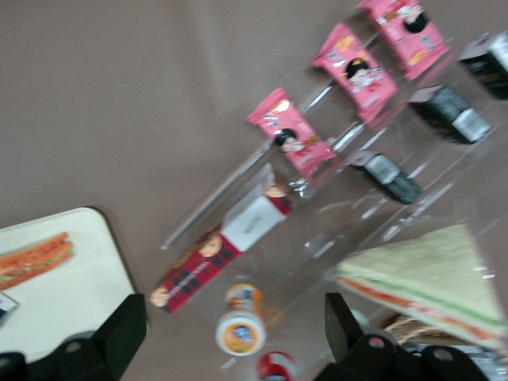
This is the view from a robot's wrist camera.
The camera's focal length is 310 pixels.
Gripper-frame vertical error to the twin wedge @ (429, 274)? down by 4.6 cm
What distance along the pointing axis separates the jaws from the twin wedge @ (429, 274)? approximately 13.7 cm
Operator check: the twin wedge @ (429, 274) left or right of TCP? right
